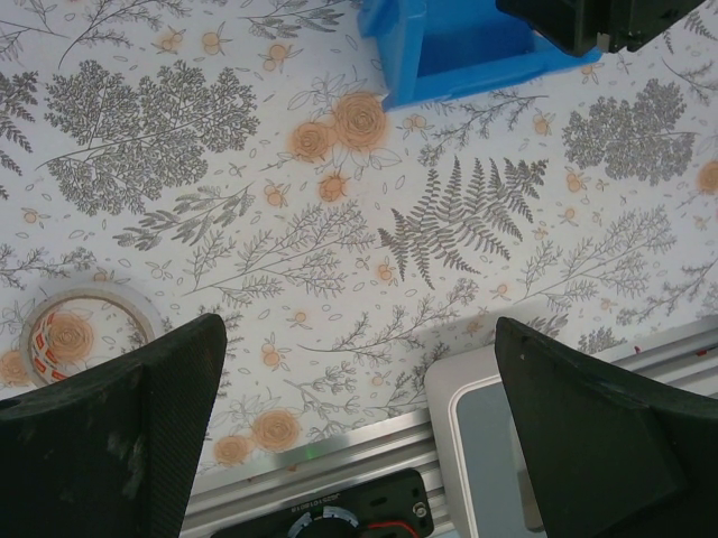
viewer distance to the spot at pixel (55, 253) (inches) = 12.7
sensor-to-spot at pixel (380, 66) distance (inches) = 13.3
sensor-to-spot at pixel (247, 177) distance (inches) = 13.2
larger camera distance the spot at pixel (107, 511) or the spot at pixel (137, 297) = spot at pixel (137, 297)
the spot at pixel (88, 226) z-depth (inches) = 12.8
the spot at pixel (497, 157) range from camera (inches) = 14.4
